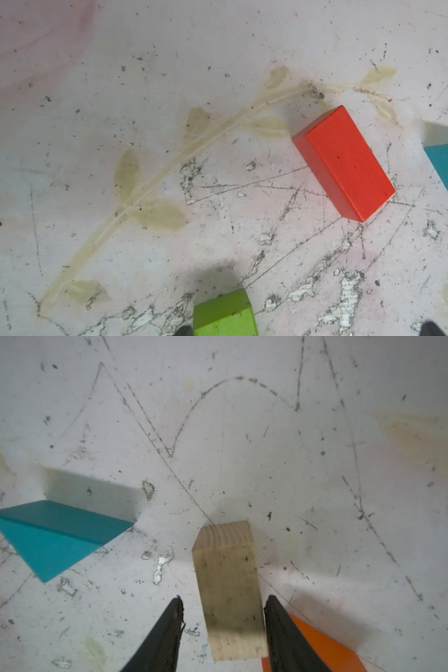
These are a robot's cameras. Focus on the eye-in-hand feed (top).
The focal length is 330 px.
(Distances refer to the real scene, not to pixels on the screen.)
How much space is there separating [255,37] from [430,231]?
0.577ft

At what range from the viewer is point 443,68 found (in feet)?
0.714

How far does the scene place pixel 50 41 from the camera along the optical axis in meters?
0.199

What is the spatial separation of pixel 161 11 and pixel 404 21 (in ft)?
0.541

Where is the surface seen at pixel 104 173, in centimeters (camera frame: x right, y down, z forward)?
(-6.0, 0.2, 20.0)

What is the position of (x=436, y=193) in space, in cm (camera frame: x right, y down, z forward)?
(15.5, 1.9, 21.5)

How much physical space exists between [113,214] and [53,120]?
0.054 metres

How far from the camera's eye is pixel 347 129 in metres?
0.180

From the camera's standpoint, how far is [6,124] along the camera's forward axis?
0.647ft

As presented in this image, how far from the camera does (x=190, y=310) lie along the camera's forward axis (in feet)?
0.660

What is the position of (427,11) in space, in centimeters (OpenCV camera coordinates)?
(15.3, -11.2, 21.8)

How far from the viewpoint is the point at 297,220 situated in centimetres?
20.7

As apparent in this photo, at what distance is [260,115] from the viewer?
207mm

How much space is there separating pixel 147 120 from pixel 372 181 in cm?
13.2

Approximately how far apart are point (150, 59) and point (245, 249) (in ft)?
0.380

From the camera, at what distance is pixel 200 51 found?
20.5 cm

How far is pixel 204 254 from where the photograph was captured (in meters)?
0.203

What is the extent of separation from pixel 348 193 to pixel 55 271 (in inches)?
6.19
